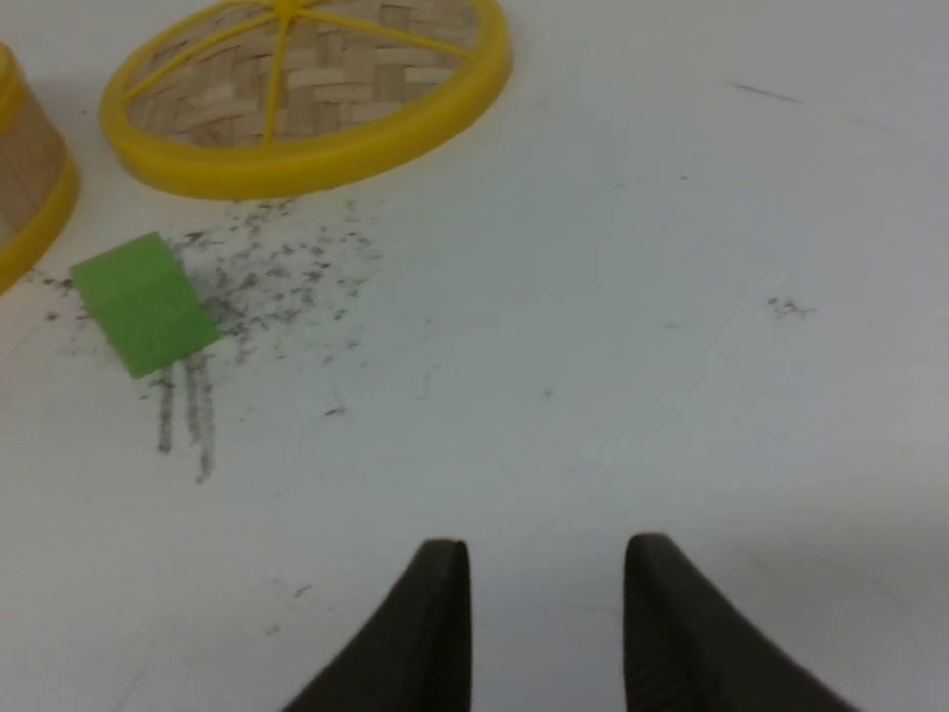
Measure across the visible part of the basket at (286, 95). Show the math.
Actual size ≈ 20.9 cm
Opposite edges: (102, 99), (494, 99)
Size in the image = 494 - 102 = 392 px
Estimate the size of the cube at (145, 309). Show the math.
Actual size ≈ 4.7 cm
Opposite edges: (111, 250), (175, 361)
Size in the image = √((175 - 111)² + (361 - 250)²) = 128 px
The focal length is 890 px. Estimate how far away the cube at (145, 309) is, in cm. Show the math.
Distance = focal length × actual size / size in the image = 890 × 4.7 / 128 = 32.7 cm
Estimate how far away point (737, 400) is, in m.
0.282
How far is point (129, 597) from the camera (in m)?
0.263
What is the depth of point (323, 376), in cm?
32.0
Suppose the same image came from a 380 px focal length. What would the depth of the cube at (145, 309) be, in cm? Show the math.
Distance = focal length × actual size / size in the image = 380 × 4.7 / 128 = 14.0 cm
